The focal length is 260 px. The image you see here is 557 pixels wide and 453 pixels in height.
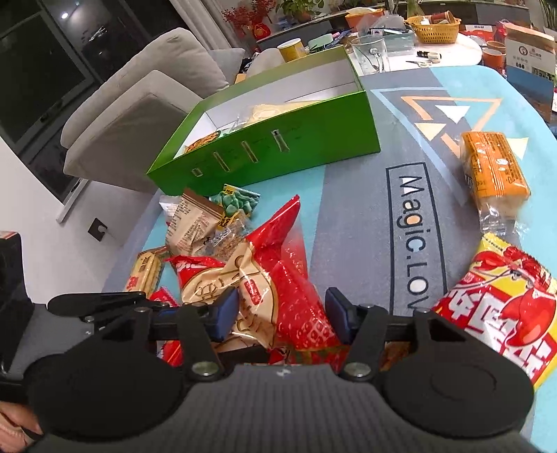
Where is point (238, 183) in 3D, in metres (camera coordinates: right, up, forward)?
(-0.050, 0.058, 0.299)

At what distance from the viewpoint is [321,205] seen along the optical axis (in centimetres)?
23.1

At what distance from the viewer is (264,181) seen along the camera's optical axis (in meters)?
0.290

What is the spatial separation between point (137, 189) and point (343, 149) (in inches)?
35.02

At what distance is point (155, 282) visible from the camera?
10.24 inches

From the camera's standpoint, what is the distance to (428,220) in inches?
6.84

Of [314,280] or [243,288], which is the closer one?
[243,288]

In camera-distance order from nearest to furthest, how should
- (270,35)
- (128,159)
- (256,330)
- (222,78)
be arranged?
(256,330)
(222,78)
(128,159)
(270,35)

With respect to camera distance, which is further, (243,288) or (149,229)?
(149,229)

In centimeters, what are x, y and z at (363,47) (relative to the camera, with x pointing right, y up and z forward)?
(19.2, 43.0, 46.5)

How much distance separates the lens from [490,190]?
13.0 cm

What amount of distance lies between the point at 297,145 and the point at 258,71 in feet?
2.322

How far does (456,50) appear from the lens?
49.7 centimetres

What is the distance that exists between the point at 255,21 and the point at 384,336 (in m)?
2.543

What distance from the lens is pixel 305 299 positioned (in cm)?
12.7

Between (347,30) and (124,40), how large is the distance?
1514mm

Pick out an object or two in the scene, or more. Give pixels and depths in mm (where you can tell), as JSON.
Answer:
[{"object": "yellow-red lobster bag", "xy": [501, 311]}, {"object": "green packet", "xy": [236, 203], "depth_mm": 252}, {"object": "orange pack", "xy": [494, 171], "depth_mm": 132}, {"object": "grey sofa", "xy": [140, 93], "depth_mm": 417}]

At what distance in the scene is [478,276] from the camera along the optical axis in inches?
4.15
